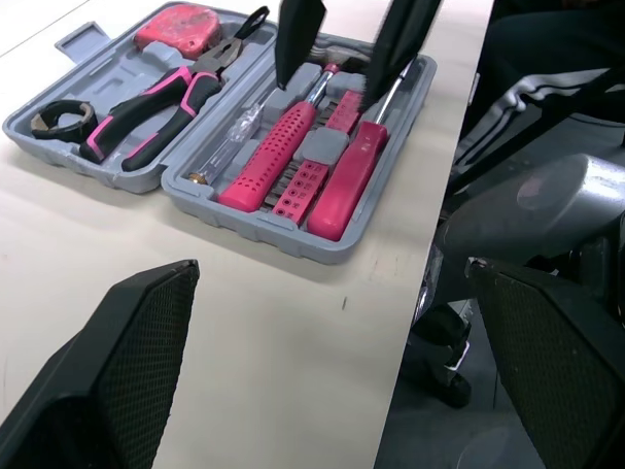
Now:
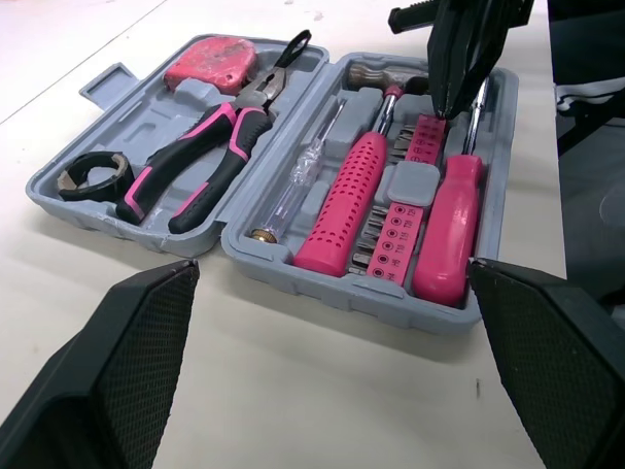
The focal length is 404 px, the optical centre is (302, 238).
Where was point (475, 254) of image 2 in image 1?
[358, 203]
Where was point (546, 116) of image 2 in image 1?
[459, 101]
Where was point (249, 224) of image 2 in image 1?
[186, 168]
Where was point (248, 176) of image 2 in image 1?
[192, 130]
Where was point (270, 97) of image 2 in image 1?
[223, 65]
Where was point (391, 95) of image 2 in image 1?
[328, 71]
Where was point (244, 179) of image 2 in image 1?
[188, 133]
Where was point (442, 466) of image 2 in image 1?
[302, 351]
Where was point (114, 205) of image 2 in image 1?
[78, 146]
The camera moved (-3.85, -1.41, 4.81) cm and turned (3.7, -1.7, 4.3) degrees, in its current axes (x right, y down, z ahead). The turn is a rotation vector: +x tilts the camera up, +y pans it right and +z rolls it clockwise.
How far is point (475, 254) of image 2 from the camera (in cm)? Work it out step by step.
Same point in image 1: (358, 203)
Lens distortion: small
With the camera's turn undone = (358, 203) rotated by (-3.7, 1.7, -4.3) degrees = (368, 225)
Disparity in x = 368 − 475 = -107 px
Pixels from centre = 368 − 302 = 66 px
Depth = (focal length × move right − pixels from centre × move ahead) / disparity = (404 × (-3.85) − 66 × 4.81) / (-107) = (-1555.4 − 317.46) / (-107) = -1872.86 / (-107) = 17.5 cm
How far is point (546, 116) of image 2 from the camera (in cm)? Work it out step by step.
Same point in image 1: (459, 101)
Lens distortion: small
With the camera's turn undone = (459, 101) rotated by (-3.7, 1.7, -4.3) degrees = (460, 116)
Disparity in x = 460 − 546 = -86 px
Pixels from centre = 460 − 302 = 158 px
Depth = (focal length × move right − pixels from centre × move ahead) / disparity = (404 × (-3.85) − 158 × 4.81) / (-86) = (-1555.4 − 759.98) / (-86) = -2315.38 / (-86) = 26.9 cm
